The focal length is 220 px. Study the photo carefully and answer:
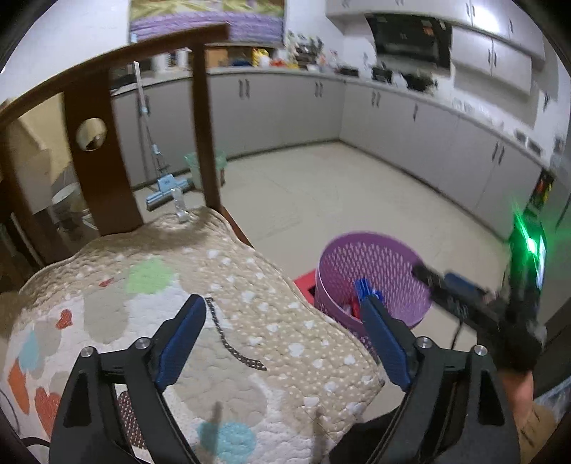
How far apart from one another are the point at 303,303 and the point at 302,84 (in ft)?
6.331

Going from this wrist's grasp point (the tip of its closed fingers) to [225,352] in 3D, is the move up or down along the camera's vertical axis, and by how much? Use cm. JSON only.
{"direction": "down", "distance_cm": 9.4}

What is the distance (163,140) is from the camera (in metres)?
1.225

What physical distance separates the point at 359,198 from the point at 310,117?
41.08 inches

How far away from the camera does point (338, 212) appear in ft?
3.958

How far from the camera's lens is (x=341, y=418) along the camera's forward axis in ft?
0.532

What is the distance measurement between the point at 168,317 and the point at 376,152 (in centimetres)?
218.6

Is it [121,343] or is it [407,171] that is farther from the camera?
[407,171]

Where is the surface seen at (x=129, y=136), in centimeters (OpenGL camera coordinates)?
(-100.9, 65.7, -106.0)

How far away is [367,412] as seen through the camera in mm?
461

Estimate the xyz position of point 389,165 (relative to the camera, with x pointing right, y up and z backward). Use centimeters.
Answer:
(101.1, 68.7, -185.6)

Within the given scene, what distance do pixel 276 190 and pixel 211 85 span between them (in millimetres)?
893

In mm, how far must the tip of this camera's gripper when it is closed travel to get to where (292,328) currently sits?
126

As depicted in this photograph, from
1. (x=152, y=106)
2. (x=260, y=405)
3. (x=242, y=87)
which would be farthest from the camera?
(x=242, y=87)

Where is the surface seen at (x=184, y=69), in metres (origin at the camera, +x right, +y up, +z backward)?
(-0.708, 1.194, -1.097)

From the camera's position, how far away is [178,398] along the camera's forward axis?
0.539 ft

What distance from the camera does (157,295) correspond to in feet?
0.859

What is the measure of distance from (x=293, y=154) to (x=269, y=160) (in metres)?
0.268

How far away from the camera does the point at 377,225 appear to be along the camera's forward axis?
114.3 cm

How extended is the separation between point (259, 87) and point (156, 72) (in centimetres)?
80.6

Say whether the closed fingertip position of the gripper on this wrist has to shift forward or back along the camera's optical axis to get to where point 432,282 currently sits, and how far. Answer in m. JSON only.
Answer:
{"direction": "forward", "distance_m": 0.035}

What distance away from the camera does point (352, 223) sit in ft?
3.730

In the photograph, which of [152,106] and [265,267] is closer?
[265,267]

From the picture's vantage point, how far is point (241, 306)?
0.860ft

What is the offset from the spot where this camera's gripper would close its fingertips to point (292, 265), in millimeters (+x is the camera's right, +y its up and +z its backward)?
(35, -79, -770)

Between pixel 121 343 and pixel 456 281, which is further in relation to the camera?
pixel 121 343

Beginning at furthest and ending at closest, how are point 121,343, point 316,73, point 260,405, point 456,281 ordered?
1. point 316,73
2. point 121,343
3. point 260,405
4. point 456,281
